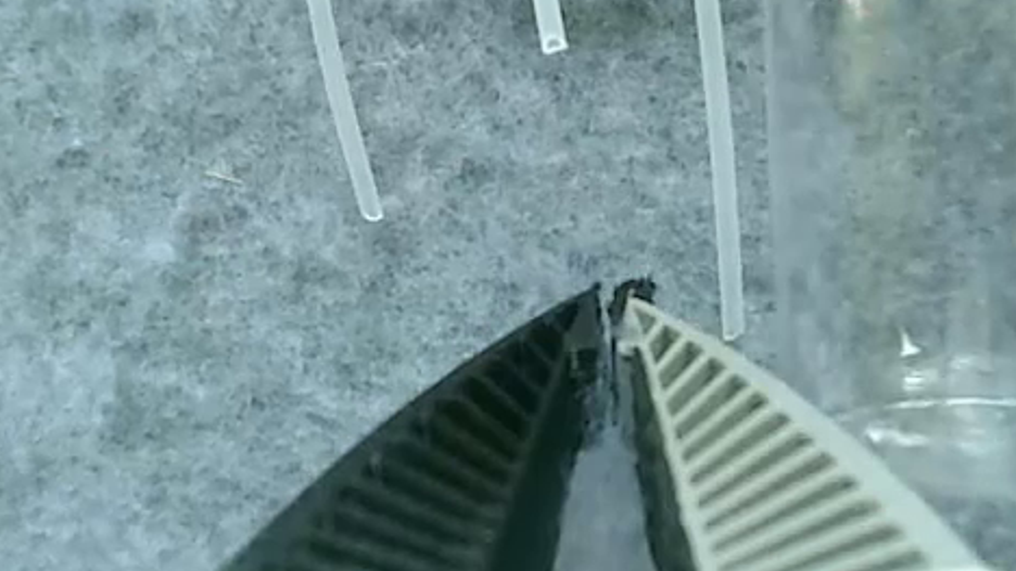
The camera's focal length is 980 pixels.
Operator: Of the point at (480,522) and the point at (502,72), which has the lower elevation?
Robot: point at (502,72)
